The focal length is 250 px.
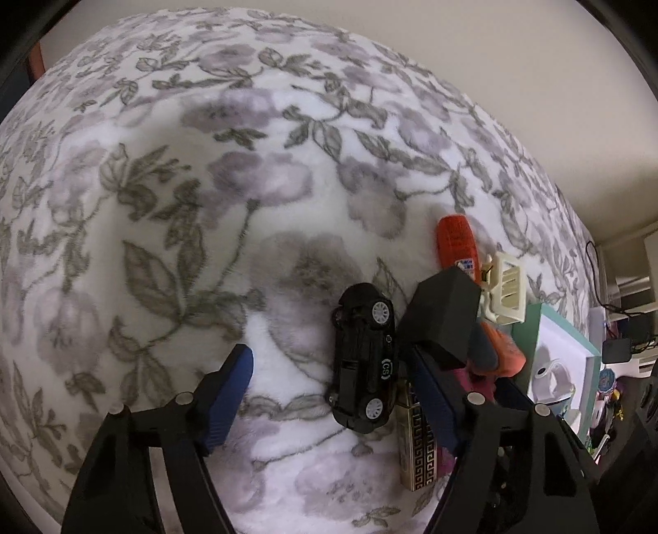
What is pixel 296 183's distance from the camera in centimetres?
15.0

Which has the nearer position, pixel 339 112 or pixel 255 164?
pixel 255 164

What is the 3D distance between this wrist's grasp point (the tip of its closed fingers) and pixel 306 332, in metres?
0.01

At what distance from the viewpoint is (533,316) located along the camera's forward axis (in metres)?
0.16

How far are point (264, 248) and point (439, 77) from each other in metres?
0.36

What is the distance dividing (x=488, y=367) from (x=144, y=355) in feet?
0.63

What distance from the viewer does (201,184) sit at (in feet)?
0.44

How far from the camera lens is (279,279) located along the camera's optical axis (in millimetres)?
134

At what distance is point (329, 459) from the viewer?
0.390 feet

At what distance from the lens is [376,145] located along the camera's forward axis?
17.4 cm

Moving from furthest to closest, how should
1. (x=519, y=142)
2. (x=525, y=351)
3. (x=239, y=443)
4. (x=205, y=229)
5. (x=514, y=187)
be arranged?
(x=519, y=142), (x=514, y=187), (x=525, y=351), (x=205, y=229), (x=239, y=443)

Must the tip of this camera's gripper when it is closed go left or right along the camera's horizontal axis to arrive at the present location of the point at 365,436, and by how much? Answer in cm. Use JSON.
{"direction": "right", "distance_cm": 2.2}

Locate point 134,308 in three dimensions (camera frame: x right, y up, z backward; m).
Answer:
(-0.106, -0.015, -0.108)

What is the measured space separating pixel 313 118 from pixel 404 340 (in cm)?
17.0

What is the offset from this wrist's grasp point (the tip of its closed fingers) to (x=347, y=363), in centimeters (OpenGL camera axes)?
(1.0, -0.5, 1.2)

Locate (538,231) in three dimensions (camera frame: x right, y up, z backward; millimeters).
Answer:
(259, 62, -225)

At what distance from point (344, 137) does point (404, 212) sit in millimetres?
73

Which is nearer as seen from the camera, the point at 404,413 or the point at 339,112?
the point at 404,413

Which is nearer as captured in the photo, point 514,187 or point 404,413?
point 404,413

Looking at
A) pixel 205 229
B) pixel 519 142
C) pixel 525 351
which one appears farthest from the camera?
pixel 519 142

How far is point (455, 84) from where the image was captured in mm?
259

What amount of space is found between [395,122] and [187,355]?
0.23 metres

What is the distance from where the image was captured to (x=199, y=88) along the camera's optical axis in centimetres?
14.8

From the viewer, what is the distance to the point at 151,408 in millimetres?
99

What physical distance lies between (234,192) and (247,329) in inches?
3.19

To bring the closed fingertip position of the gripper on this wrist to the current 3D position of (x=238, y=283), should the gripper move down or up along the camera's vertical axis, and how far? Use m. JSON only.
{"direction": "up", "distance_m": 0.034}

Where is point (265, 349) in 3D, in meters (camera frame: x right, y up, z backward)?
(-0.032, -0.035, -0.124)
